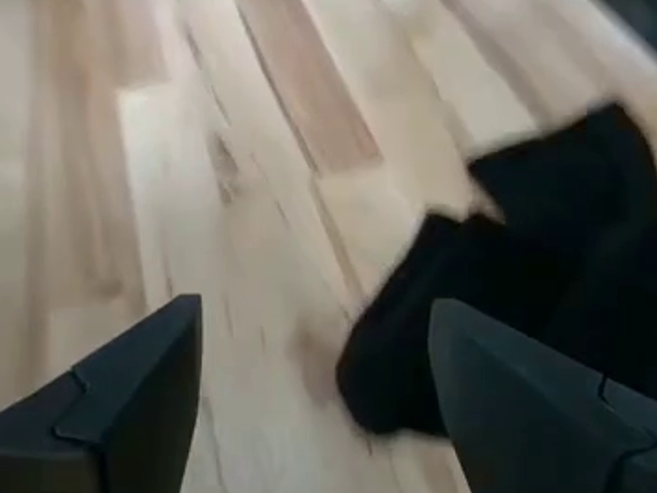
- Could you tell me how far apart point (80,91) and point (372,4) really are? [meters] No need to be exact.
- Close to 0.20 meters.
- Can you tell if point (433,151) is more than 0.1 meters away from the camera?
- Yes
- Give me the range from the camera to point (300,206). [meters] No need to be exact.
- 0.30 meters, roughly.
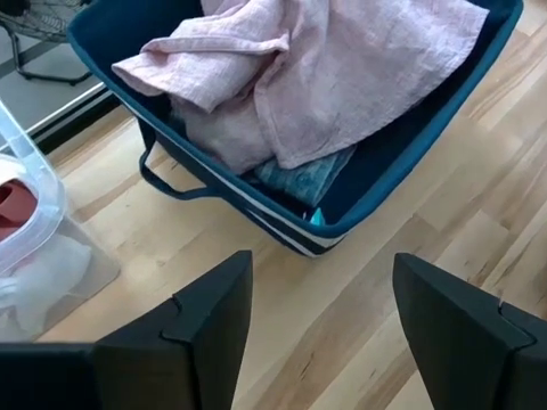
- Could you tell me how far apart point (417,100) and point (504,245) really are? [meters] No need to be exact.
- Close to 0.17 meters.
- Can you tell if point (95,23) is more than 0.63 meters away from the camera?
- No
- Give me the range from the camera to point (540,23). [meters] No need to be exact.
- 0.47 meters, roughly.
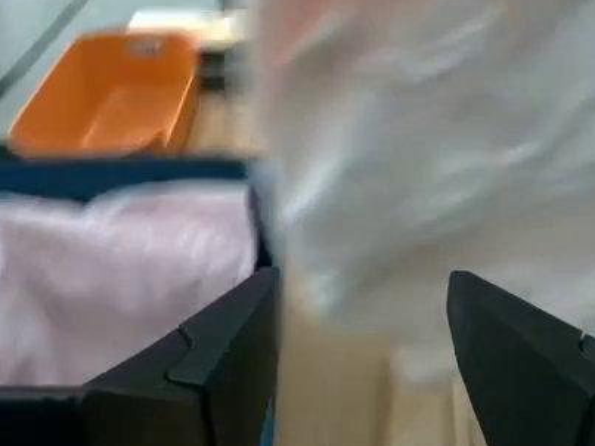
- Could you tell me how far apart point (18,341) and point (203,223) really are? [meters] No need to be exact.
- Close to 0.12 meters.
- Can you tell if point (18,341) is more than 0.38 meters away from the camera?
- No
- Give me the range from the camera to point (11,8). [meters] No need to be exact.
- 2.62 meters, roughly.
